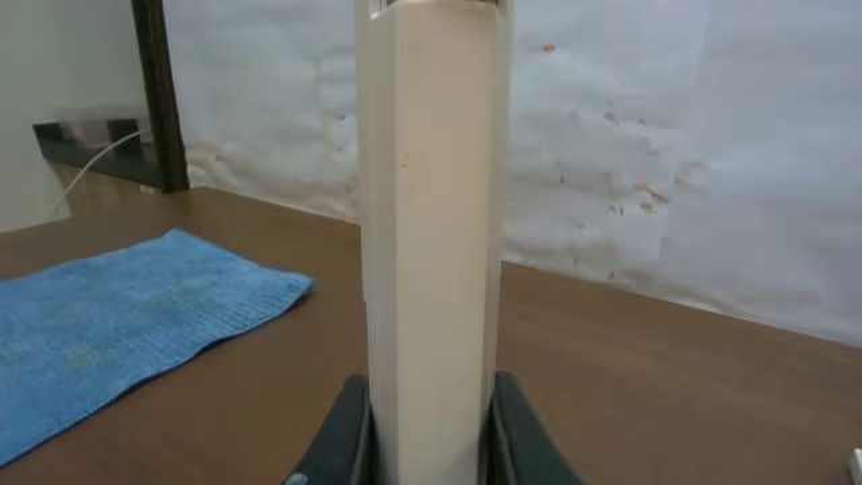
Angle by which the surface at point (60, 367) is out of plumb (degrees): 90
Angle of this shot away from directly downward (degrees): 67
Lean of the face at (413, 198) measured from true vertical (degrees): 10
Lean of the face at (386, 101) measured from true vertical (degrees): 7
